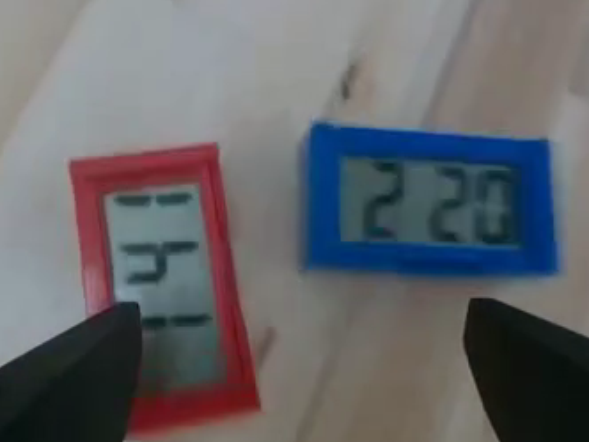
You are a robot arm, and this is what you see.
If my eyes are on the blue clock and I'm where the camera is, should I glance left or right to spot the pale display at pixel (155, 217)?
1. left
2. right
1.
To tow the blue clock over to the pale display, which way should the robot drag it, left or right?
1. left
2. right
1.
